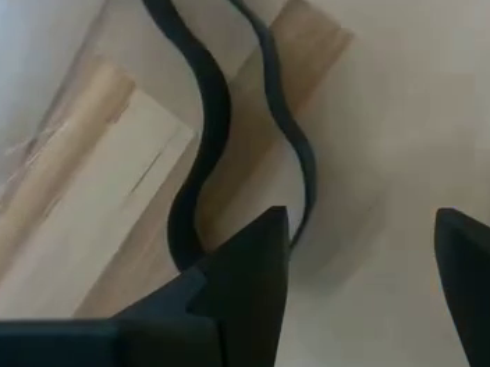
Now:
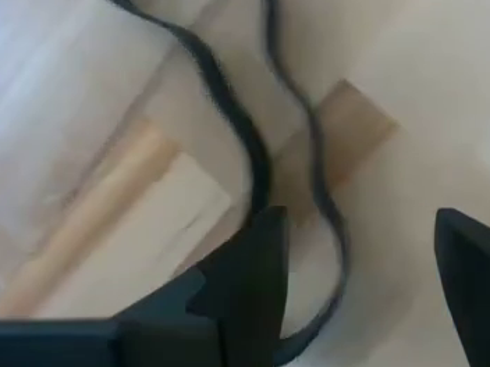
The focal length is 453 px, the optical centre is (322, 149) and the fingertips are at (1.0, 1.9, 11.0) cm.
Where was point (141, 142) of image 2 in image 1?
[95, 81]
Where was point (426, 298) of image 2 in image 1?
[398, 215]
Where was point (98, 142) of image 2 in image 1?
[52, 88]
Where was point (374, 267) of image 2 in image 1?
[342, 186]
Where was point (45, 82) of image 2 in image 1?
out of view
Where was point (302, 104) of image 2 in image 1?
[255, 26]
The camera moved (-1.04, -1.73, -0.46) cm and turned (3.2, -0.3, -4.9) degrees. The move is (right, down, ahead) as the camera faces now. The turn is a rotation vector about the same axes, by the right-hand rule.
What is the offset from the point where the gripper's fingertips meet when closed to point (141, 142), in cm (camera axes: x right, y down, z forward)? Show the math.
In image 1: (95, 81)
Lens distortion: small
Corrected for the turn = (95, 81) rotated by (-3.2, 0.3, 4.9) degrees = (105, 88)
Shift in y = 88 - 142 = -54 px
Pixels from centre = 88 - 149 = -61 px
Depth = (focal length * move down - pixels from centre * move ahead) / shift = (453 * (-1.73) - (-61) * (-0.46)) / (-54) = (-783.69 - 28.06) / (-54) = -811.75 / (-54) = 15.0 cm
Right of the camera = (x - centre x) * depth / focal length = (141 - 322) * 15.0 / 453 = -6.0 cm
Down from the camera = (y - centre y) * depth / focal length = (142 - 149) * 15.0 / 453 = -0.2 cm
From the fingertips = (right, down, depth) - fingertips = (-6.0, -0.2, 15.0) - (1.0, 1.9, 11.0) = (-7.0, -2.1, 4.0) cm
Would closing now pinch that exact spot? no
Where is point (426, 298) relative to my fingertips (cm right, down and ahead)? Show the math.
In image 1: (398, 215)
Lens distortion: small
Corrected for the turn = (398, 215) rotated by (-3.2, 0.3, 4.9) degrees = (394, 248)
Shift in y = 248 - 298 = -50 px
Pixels from centre = 248 - 149 = 99 px
Depth = (focal length * move down - pixels from centre * move ahead) / shift = (453 * (-1.73) - 99 * (-0.46)) / (-50) = (-783.69 - (-45.54)) / (-50) = -738.15 / (-50) = 14.8 cm
Right of the camera = (x - centre x) * depth / focal length = (426 - 322) * 14.8 / 453 = 3.4 cm
Down from the camera = (y - centre y) * depth / focal length = (298 - 149) * 14.8 / 453 = 4.9 cm
From the fingertips = (right, down, depth) - fingertips = (3.4, 4.9, 14.8) - (1.0, 1.9, 11.0) = (2.4, 3.0, 3.8) cm
Would closing now pinch that exact spot? no
